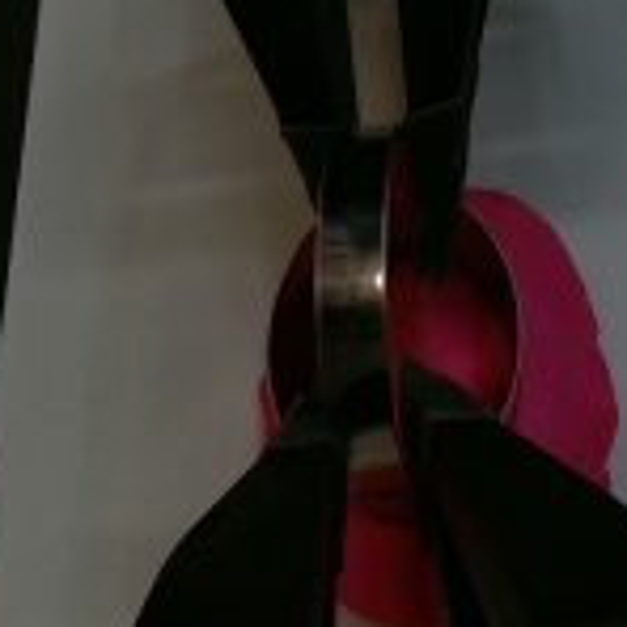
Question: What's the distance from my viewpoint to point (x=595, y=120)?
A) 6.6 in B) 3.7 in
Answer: A)

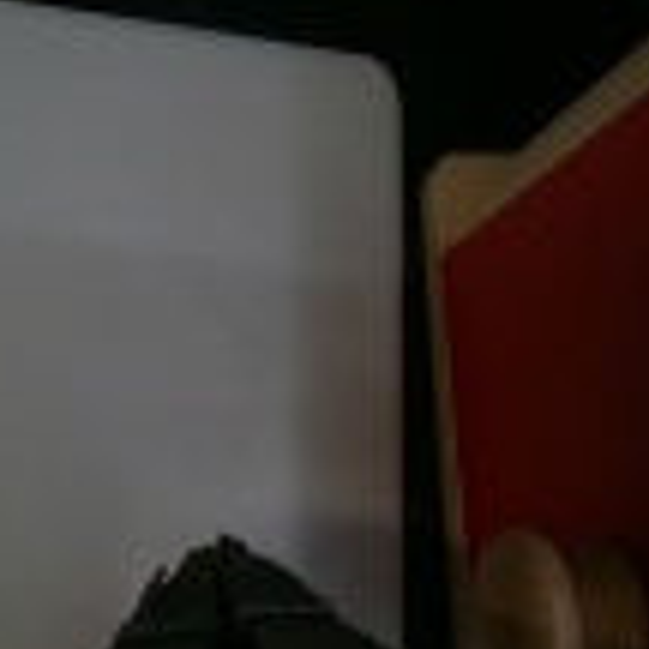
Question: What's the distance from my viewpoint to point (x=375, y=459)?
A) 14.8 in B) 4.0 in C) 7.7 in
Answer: C)

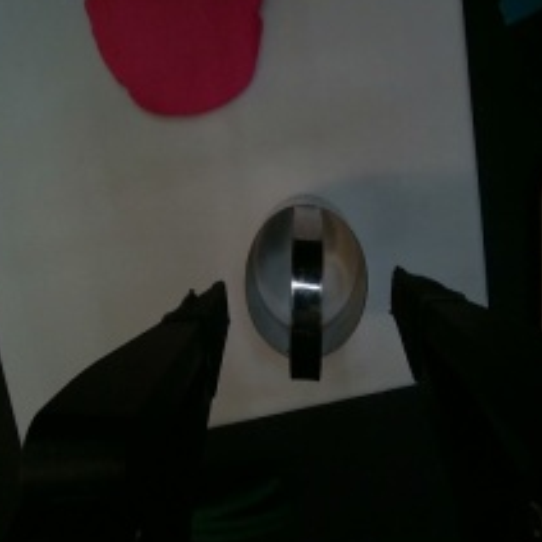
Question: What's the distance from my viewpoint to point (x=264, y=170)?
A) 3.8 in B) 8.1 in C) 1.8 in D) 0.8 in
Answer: B)

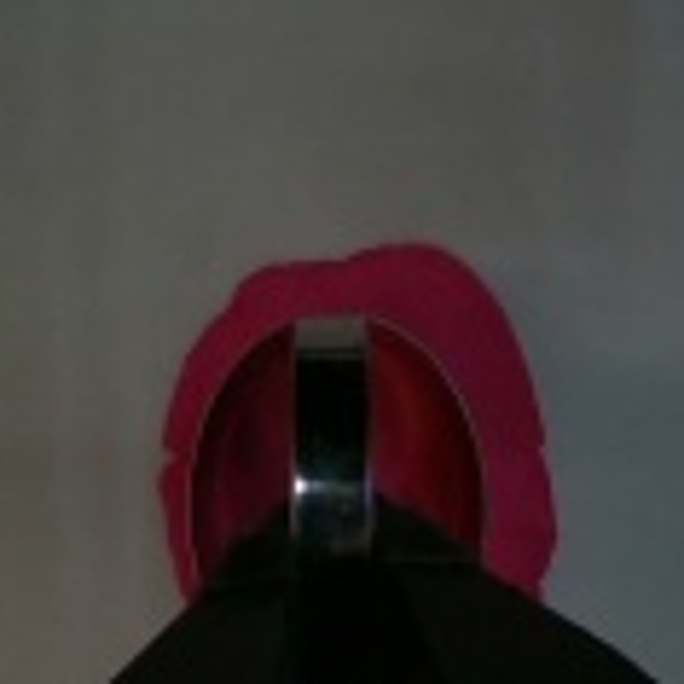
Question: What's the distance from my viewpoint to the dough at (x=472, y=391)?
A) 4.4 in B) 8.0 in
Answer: B)

